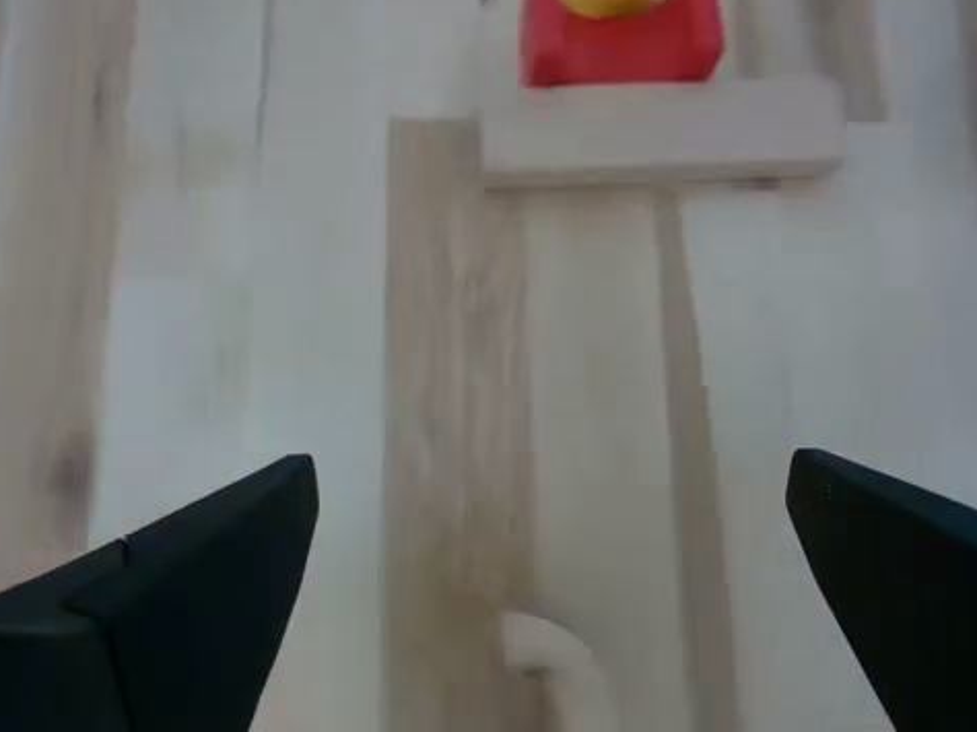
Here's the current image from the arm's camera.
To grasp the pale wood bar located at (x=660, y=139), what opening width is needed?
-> 3 centimetres
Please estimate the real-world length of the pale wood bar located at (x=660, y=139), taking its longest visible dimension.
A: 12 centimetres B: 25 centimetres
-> A
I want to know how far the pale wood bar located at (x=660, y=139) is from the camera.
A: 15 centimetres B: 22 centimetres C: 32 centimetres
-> B
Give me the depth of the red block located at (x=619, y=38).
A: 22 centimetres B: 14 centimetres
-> A
